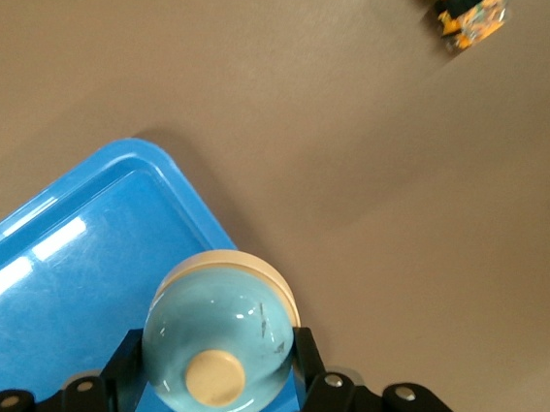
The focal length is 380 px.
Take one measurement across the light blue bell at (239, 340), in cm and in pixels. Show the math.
Real size ≈ 5.5 cm
Opposite edges: (145, 322), (291, 350)
Size in the image = √((291 - 145)² + (350 - 322)²) = 149 px
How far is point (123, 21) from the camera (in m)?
0.286
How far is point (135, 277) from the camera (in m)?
0.317
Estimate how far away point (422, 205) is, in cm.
32.1
